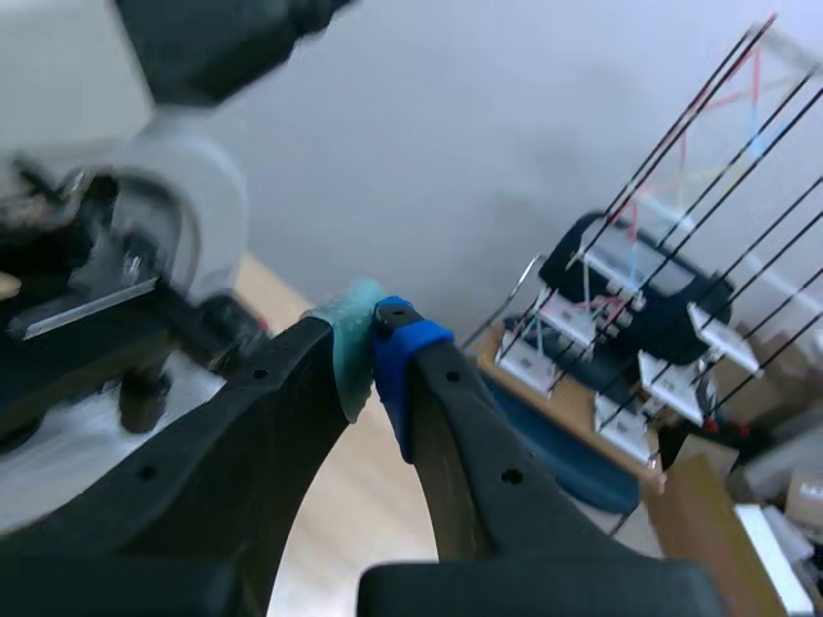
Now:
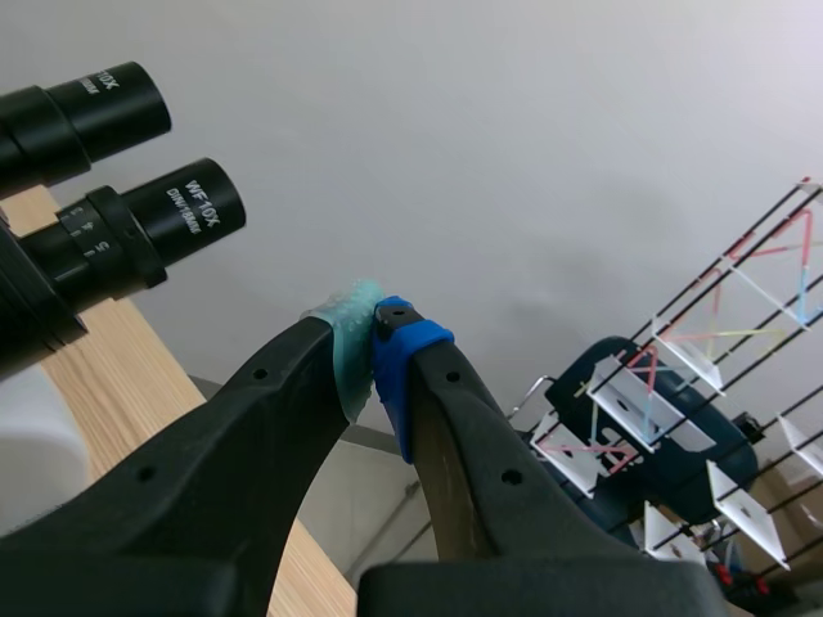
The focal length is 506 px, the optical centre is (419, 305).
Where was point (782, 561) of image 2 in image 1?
[756, 368]
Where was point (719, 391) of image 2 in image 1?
[692, 230]
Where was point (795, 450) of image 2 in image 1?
[760, 272]
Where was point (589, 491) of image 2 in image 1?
[590, 342]
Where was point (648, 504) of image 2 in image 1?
[642, 352]
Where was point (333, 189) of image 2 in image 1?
[318, 102]
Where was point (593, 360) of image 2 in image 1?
[579, 233]
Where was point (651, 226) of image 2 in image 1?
[616, 102]
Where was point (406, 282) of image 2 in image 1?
[397, 187]
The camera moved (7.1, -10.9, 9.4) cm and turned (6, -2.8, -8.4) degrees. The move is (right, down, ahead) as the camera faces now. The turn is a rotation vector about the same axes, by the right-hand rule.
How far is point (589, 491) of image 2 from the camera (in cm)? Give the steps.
In image 1: (590, 342)
Lens distortion: small
Without the rotation = (590, 342) rotated by (-6, 2.8, 8.4) degrees = (609, 424)
Disparity in y = 424 - 491 = -67 px
Pixels from centre = 424 - 305 = 119 px
Depth = (focal length × move down - pixels from centre × move ahead) / disparity = (506 × (-10.9) - 119 × 9.4) / (-67) = (-5515.4 - 1118.6) / (-67) = -6634 / (-67) = 99.0 cm
